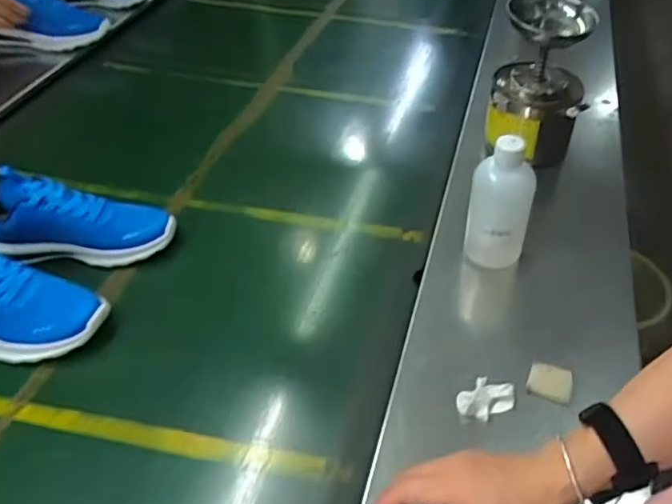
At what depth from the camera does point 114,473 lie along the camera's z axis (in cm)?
63.2

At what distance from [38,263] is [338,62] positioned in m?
0.79

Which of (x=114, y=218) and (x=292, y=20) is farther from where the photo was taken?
(x=292, y=20)

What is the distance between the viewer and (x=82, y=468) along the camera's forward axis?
635 millimetres

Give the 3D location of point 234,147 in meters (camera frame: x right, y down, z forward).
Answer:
(-0.190, -0.206, 1.177)

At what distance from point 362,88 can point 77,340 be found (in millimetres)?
952

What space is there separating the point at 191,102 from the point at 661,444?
122.0 cm

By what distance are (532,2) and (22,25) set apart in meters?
0.98

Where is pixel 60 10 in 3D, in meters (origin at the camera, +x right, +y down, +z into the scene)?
(-0.556, -0.501, 1.278)

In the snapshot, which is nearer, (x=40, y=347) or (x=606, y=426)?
(x=606, y=426)

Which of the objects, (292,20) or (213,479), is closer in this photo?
(213,479)

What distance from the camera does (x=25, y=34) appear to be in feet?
4.11

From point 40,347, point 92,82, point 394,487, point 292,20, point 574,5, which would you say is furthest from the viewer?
point 292,20

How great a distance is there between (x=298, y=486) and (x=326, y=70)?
100.2 centimetres

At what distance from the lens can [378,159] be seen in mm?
1347

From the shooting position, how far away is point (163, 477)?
0.63 metres

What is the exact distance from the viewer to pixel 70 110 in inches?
53.11

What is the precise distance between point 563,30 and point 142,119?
95.2 centimetres

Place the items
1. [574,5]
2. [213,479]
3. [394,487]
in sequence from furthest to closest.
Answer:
[574,5]
[213,479]
[394,487]

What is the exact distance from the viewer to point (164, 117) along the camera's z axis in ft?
4.60

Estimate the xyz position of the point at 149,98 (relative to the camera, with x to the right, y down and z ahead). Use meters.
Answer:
(-0.405, -0.345, 1.362)

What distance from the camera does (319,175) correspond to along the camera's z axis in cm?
129.2

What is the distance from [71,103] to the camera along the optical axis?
52.72 inches
